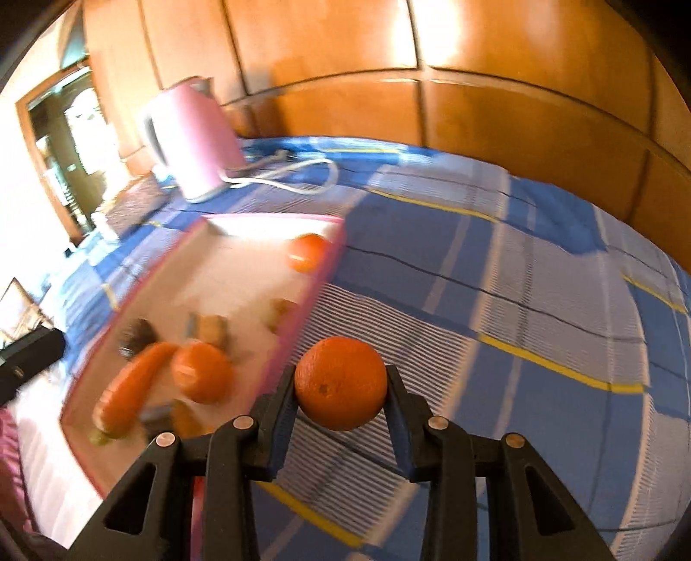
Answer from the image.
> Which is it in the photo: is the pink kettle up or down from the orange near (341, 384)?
Up
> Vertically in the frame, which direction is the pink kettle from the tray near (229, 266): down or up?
Up
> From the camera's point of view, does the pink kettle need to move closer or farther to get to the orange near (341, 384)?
Closer
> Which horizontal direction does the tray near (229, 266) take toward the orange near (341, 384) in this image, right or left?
Right
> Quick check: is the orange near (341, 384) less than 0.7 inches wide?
No
